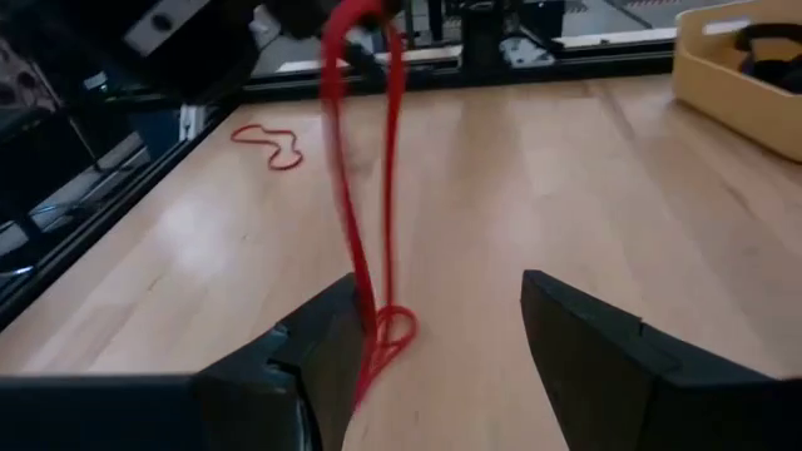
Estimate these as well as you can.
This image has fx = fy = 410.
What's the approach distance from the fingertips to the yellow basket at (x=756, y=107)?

25.0 cm

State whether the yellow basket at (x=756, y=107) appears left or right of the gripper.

right

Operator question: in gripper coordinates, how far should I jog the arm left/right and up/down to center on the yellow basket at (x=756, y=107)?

27.9 cm right and 3.1 cm up

